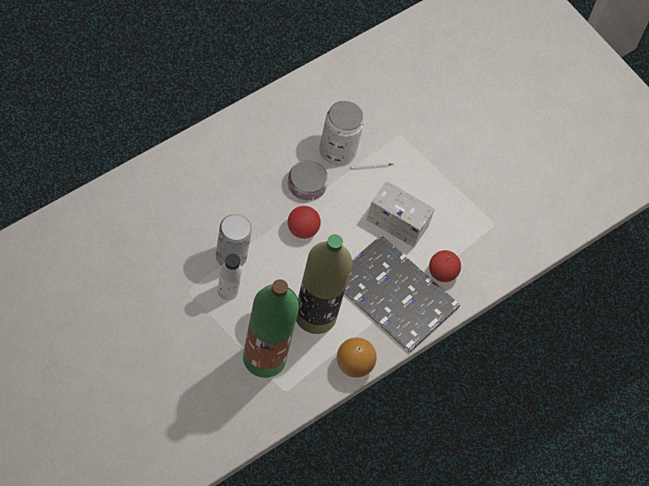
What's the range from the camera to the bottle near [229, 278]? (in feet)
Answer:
11.7
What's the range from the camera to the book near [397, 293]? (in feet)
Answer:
12.1
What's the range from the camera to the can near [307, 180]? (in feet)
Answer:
12.3
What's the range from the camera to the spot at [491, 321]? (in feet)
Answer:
15.0
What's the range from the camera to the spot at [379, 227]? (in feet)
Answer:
12.4
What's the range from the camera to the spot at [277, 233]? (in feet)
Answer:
12.2
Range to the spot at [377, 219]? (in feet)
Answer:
12.3
